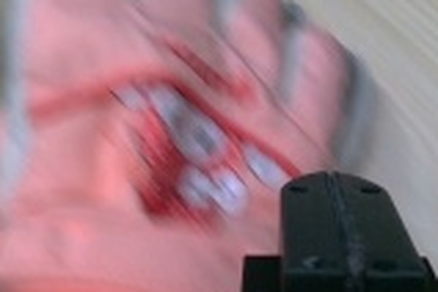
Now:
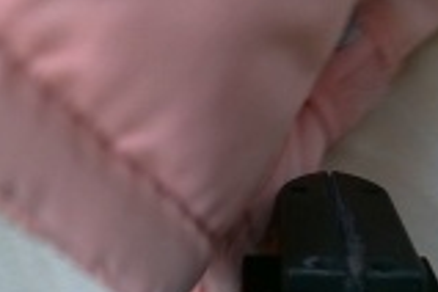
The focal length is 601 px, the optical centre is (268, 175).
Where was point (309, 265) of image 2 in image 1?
on the gripper
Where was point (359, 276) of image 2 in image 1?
on the gripper
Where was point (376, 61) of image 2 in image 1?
out of view
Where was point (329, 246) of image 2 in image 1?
on the gripper
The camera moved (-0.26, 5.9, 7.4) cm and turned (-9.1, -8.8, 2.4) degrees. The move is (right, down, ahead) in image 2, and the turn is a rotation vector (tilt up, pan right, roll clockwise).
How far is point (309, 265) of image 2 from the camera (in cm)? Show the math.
Same point in image 1: it moves with the camera, so can't triangulate
Estimated depth ≈ 7.3 cm
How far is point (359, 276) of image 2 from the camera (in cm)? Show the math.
Same point in image 1: it moves with the camera, so can't triangulate
Estimated depth ≈ 7.1 cm
